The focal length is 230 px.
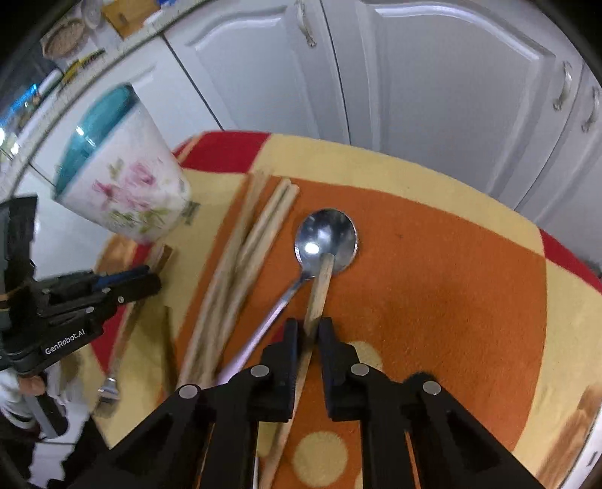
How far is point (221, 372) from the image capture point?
13.2cm

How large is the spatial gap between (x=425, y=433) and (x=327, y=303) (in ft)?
0.305

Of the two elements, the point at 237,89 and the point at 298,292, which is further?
the point at 237,89

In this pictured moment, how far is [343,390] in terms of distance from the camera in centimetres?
7.4

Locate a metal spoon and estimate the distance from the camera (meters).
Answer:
[327, 233], 0.132 meters

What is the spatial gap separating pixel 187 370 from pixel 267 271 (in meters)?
0.090

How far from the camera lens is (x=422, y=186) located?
148 mm

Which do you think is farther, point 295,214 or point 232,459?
point 295,214

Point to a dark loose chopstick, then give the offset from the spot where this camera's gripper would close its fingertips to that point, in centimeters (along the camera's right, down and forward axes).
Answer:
(169, 338), offset (-10.5, 1.9, 2.4)

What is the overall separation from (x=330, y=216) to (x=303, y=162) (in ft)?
0.260

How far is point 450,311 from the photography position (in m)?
0.114

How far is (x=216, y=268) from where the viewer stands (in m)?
0.166

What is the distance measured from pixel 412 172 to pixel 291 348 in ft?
0.501

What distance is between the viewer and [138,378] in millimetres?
148

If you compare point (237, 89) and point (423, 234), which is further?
point (237, 89)

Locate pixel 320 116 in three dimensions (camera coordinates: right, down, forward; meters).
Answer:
(0.040, -0.357, 0.466)

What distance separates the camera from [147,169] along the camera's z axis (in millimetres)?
145

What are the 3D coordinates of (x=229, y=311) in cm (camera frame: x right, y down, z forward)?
(-4.7, 2.9, 14.2)

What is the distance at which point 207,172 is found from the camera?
0.716 feet
